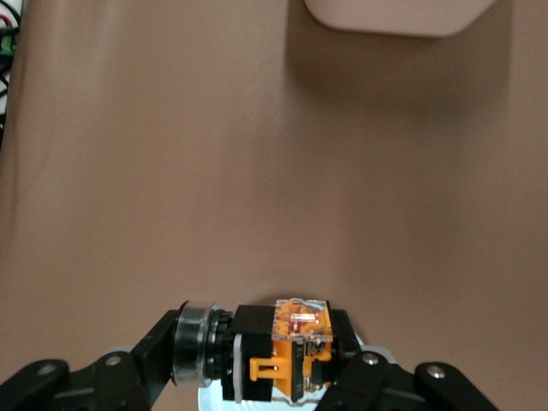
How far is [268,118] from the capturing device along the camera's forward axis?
1.220 feet

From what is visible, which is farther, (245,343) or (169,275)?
(169,275)

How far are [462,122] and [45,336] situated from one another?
0.518 m

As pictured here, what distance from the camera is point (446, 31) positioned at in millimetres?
363

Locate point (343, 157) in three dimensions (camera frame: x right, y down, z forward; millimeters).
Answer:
(75, -57, 370)

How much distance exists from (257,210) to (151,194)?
11.8 cm

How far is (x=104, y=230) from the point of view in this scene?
1.192 feet

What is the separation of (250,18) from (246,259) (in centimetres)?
27.4

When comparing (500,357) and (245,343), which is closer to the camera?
(245,343)

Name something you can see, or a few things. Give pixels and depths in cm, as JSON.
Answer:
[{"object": "switch", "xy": [286, 351], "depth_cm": 12.2}]

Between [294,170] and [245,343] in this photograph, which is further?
[294,170]

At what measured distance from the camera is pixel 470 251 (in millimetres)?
365

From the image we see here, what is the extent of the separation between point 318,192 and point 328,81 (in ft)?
0.414

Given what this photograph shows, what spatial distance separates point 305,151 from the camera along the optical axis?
370 mm

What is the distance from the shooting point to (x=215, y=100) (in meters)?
0.373

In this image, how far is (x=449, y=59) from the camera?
1.236 ft

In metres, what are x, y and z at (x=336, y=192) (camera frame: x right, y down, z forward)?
(0.067, -0.019, 0.368)

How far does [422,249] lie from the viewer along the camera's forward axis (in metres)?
0.364
